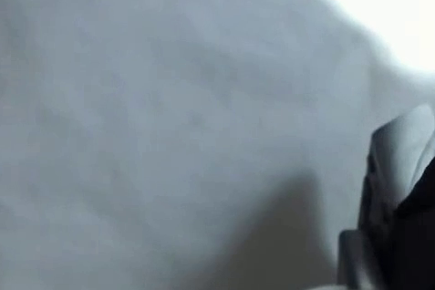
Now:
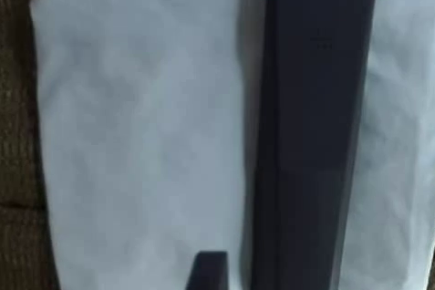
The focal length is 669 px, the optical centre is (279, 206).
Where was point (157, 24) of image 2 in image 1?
[87, 241]
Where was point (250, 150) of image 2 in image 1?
out of view
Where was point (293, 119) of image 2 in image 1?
out of view
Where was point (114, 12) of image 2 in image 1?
[19, 227]
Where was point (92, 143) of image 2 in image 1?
out of view
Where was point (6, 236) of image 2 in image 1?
out of view
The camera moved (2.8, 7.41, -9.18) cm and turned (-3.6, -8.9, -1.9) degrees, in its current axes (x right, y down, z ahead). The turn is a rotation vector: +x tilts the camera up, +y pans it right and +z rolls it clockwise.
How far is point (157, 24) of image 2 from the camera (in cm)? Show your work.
Match in image 1: (87, 241)
Lens distortion: small
Without the rotation = (87, 241) rotated by (3.6, 8.9, 1.9) degrees = (195, 194)
Parallax in y = 194 - 24 = 170 px
Pixels from centre = 194 - 206 = -12 px
Depth = (focal length · move down - pixels from centre · move ahead) / parallax = (669 · 7.41 - (-12) · (-9.18)) / 170 = (4957.29 - 110.16) / 170 = 4847.13 / 170 = 28.5 cm
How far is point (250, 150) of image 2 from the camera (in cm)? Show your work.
Match in image 1: out of view, so can't triangulate
Depth ≈ 29.9 cm
